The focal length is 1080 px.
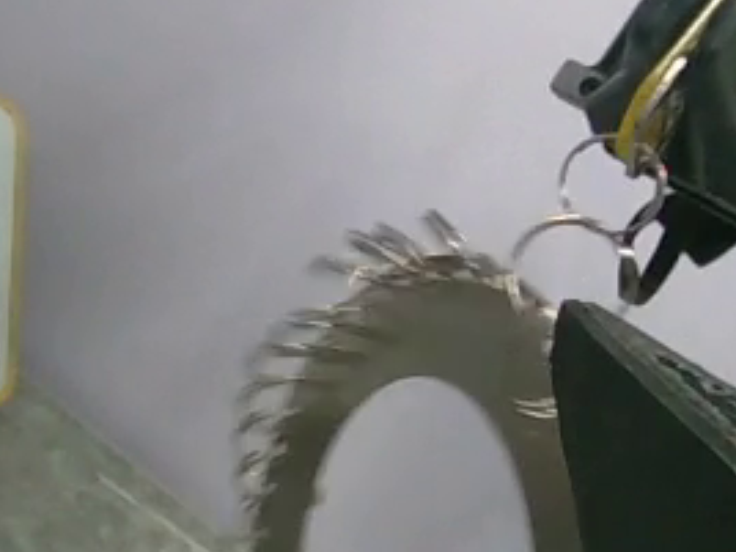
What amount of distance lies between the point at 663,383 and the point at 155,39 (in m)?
0.680

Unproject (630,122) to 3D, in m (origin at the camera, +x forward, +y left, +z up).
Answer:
(0.199, -0.048, 0.029)

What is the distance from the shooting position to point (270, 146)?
75.4 centimetres

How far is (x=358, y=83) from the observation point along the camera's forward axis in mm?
741

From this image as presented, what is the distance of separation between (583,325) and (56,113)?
0.685 m

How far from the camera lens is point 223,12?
0.740 m

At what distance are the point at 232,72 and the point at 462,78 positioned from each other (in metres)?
0.161

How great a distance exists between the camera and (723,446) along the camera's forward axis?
3.91 inches

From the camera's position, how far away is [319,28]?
73.7 cm

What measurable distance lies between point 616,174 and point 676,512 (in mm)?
656

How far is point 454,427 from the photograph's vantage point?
781 millimetres

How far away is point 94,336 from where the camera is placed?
0.791 metres

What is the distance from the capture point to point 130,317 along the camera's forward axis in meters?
0.786

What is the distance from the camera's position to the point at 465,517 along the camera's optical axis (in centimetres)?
79.3

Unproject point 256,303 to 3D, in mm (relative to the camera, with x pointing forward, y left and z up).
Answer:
(776, 81, -19)

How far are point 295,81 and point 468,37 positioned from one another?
123 mm

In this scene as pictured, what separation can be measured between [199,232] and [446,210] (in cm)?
17.7

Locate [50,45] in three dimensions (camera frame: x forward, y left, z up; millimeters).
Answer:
(754, 229, 166)
